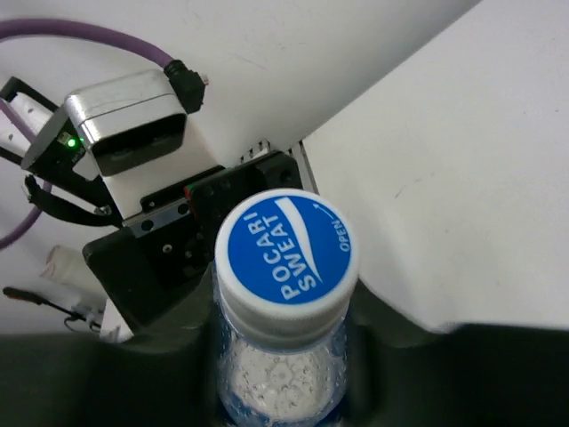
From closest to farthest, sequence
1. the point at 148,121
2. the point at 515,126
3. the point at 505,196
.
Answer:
the point at 148,121 < the point at 505,196 < the point at 515,126

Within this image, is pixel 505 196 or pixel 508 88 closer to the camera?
pixel 505 196

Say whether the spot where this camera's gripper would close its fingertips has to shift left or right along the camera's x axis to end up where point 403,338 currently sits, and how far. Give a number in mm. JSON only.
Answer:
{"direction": "right", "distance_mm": 25}

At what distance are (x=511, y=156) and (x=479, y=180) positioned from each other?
44mm

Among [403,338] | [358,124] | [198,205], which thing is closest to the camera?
[403,338]

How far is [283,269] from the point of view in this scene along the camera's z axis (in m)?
0.087

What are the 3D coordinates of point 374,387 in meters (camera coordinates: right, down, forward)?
(0.022, 0.045, 0.090)

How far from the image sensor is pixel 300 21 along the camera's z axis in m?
0.669

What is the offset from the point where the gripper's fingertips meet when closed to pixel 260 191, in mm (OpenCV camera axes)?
(-13, -36, 43)

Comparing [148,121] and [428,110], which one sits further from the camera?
[428,110]

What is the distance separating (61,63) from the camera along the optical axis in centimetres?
65.7

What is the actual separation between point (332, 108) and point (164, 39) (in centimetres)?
37.7

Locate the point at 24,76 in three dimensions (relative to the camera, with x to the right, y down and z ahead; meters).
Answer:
(-0.505, -0.267, 0.661)

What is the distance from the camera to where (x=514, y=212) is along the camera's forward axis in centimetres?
38.3

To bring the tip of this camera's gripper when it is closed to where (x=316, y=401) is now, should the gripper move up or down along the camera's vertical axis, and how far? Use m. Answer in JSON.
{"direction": "down", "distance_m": 0.031}

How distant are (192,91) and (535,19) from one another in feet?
1.814

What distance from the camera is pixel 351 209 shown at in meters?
0.541

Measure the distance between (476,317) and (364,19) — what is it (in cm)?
58.8

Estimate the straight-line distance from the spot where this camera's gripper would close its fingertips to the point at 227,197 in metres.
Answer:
0.059

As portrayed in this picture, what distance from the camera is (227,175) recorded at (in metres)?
0.184

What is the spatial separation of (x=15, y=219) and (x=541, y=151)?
1093 mm

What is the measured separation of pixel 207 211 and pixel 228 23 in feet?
1.963

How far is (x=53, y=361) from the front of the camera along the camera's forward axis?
4.3 cm

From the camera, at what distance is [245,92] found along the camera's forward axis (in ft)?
2.468

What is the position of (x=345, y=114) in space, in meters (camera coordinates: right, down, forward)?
(0.108, -0.195, 0.670)

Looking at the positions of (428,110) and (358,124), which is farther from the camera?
(358,124)

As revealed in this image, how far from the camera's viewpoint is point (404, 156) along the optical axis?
0.524 metres
